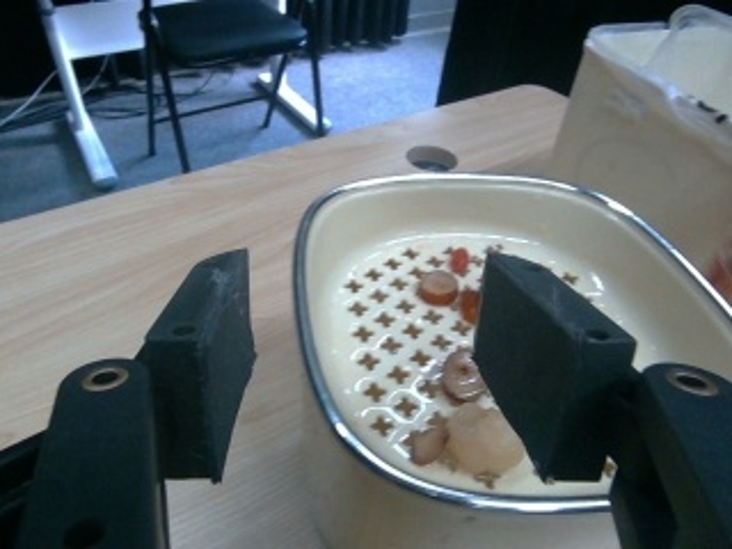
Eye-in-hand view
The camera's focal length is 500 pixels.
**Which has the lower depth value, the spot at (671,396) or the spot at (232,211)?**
The spot at (671,396).

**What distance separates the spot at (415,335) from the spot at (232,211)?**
254 millimetres.

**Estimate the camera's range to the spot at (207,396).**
77 millimetres.

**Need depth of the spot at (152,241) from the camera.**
357 millimetres.

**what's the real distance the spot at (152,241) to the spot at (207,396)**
315 millimetres.

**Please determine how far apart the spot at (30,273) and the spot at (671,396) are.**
371 millimetres.

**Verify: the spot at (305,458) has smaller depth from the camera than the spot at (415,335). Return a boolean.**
False

